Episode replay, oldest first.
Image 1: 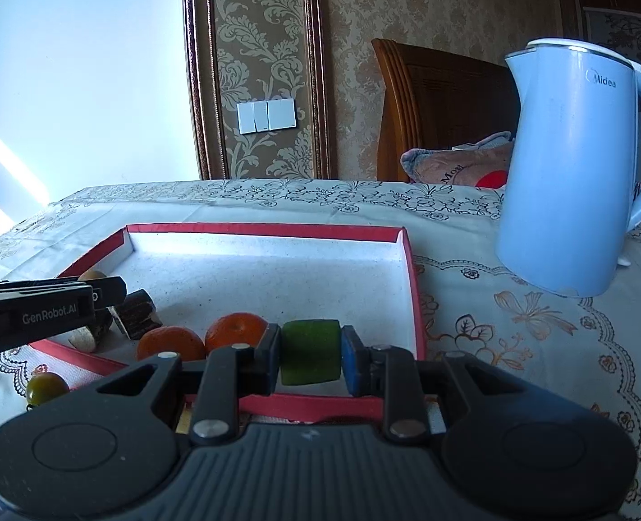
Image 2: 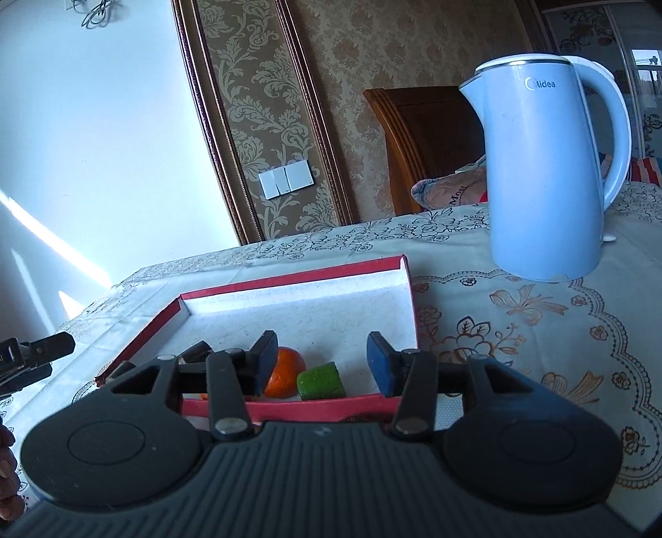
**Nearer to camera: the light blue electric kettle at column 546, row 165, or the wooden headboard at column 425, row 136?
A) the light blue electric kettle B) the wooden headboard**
A

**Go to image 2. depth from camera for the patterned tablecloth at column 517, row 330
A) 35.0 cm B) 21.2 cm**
B

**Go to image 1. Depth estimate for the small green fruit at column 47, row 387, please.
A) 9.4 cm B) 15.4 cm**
B

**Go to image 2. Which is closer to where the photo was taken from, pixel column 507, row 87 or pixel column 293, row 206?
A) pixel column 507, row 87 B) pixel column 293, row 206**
A

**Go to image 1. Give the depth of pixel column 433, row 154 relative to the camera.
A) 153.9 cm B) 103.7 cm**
B

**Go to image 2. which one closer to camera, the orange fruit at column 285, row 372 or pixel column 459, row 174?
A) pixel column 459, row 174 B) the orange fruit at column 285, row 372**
B

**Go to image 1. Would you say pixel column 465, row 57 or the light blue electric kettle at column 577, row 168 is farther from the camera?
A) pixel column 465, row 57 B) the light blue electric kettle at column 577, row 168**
A

